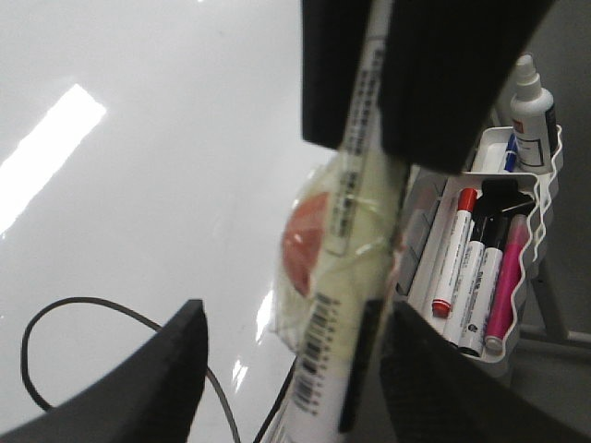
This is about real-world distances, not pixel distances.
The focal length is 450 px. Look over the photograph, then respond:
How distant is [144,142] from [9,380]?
5.10 inches

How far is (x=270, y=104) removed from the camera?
28.8 cm

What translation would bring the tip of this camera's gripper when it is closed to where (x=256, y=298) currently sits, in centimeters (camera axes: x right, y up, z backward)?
(-2.0, -1.6, -11.5)

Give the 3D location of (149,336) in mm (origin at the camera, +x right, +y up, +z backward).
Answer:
(-68, -62, -212)

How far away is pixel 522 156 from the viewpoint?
20.81 inches

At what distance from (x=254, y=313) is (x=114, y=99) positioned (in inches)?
5.72

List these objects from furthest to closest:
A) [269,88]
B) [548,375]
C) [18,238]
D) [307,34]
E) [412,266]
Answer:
[548,375] > [412,266] > [269,88] > [18,238] > [307,34]

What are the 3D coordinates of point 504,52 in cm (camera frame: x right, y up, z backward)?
(3.2, 2.3, -7.1)

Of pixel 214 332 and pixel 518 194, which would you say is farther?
pixel 518 194

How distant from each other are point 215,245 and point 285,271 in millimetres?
134

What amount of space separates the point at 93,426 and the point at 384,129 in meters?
0.067

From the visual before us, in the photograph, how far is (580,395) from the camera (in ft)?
2.952

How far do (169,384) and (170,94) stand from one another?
0.721 feet

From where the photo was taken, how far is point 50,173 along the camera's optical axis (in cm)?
23.3

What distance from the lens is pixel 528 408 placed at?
0.238 ft

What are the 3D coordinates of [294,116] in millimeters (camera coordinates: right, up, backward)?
(-1, 55, -289)

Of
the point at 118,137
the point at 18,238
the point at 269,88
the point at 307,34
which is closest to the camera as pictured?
the point at 307,34

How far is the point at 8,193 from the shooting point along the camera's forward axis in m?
0.223

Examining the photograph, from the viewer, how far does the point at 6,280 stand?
20.7cm

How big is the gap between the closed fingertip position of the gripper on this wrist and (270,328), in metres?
0.115

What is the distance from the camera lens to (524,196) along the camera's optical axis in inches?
17.59

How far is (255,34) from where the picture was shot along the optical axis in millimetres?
312

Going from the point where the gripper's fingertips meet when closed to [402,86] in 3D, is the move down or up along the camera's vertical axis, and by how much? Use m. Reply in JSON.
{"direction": "up", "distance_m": 0.054}

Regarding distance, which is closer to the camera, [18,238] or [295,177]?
[18,238]

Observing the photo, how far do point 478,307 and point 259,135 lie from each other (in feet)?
0.784

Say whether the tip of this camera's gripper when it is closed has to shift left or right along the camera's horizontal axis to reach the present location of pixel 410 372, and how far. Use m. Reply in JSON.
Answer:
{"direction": "right", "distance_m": 0.024}
